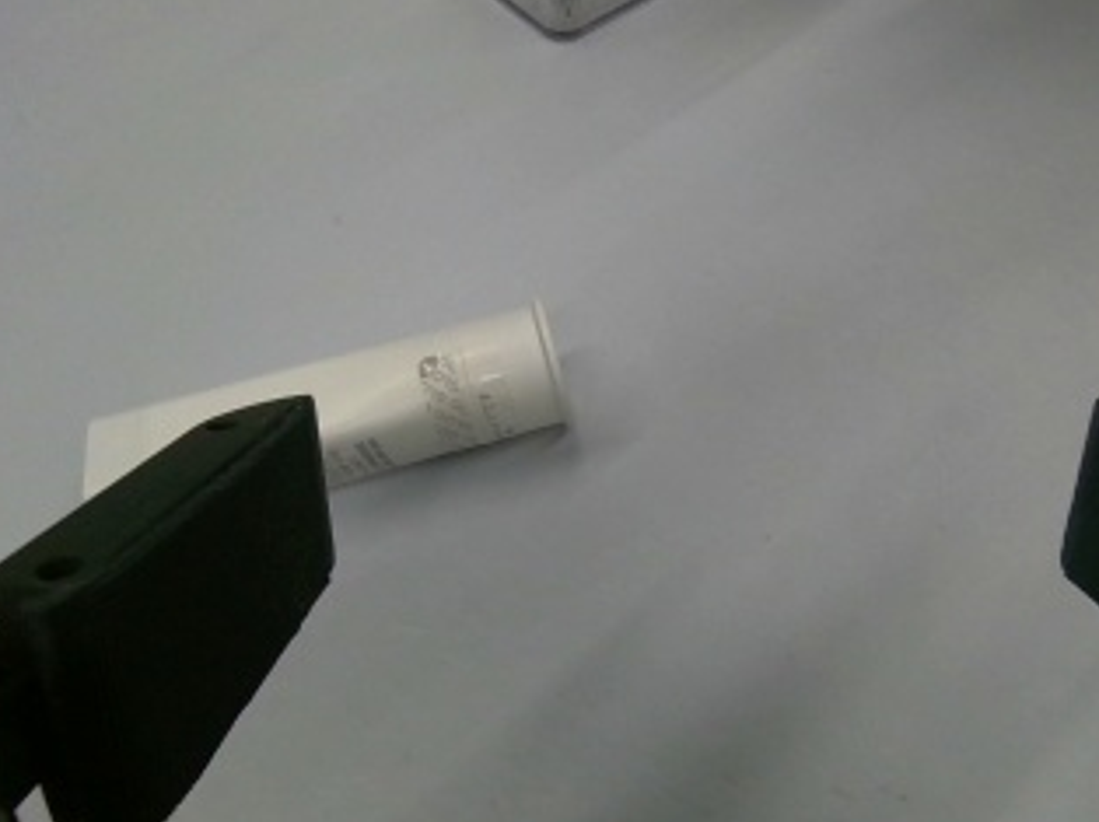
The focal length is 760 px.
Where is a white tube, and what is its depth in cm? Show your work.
Location: (435, 393)
Edges: (305, 365), (336, 483)
Size in the image = sqrt((336 - 305)^2 + (483 - 365)^2) = 122 px
Physical size ≈ 2.4 cm
Distance from the camera = focal length * physical size / size in the image = 760 * 2.4 / 122 = 15.0 cm
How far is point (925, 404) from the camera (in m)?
0.16
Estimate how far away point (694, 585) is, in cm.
14.5
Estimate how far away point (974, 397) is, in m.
0.16
